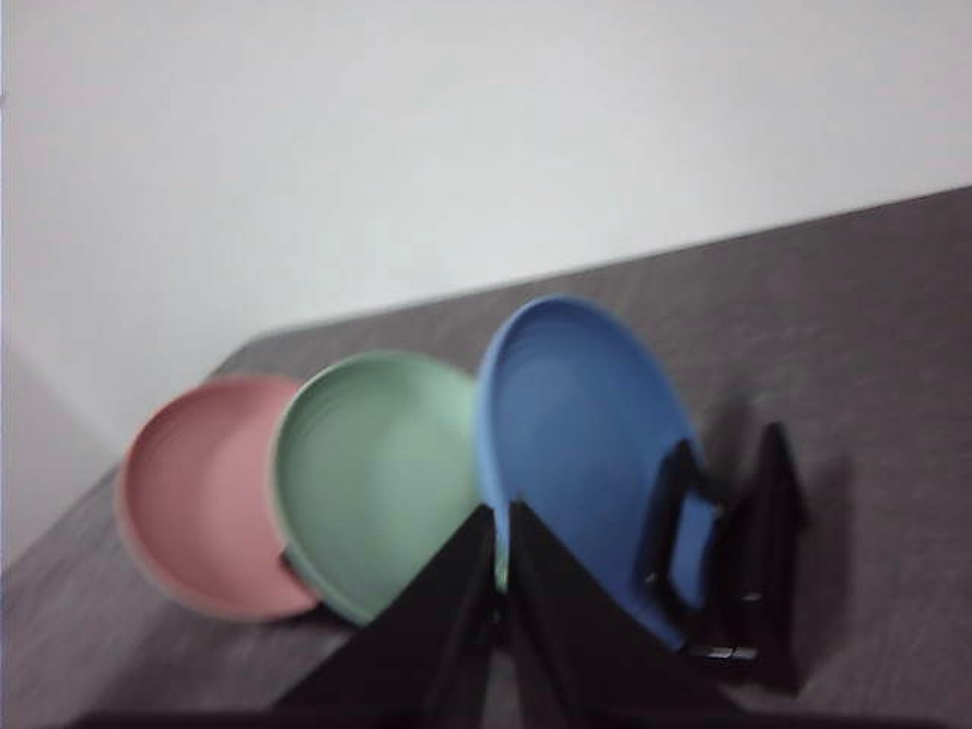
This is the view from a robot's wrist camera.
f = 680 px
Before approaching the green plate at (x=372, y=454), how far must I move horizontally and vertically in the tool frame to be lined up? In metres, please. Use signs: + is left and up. 0.087, -0.158
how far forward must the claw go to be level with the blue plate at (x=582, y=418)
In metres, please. 0.218
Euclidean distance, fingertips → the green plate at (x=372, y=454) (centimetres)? 36.1
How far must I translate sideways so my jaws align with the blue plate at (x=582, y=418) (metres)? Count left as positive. -0.044
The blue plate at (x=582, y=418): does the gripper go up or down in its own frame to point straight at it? down
